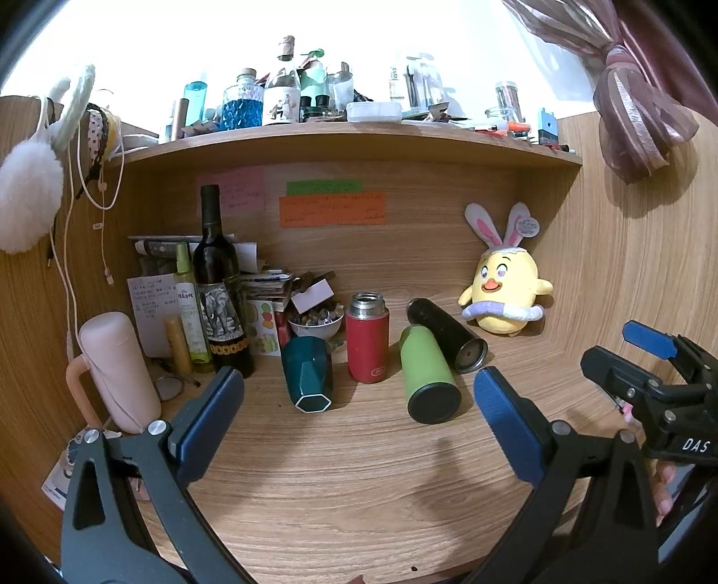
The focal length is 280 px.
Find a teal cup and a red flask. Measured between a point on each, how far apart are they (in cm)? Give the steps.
Teal cup: at (308, 378), depth ≈ 33.0 cm
Red flask: at (367, 342), depth ≈ 37.5 cm
Gap across the image ≈ 8.4 cm
Depth gap = 37.5 − 33.0 = 4.5 cm
Distance = √(gap across the image² + depth gap²) = √(8.4² + 4.5²) = 9.5 cm
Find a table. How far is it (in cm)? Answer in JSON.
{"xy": [359, 485], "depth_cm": 22.5}
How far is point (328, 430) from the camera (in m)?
0.30
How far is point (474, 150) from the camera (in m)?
0.36
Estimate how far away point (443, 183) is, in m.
0.54
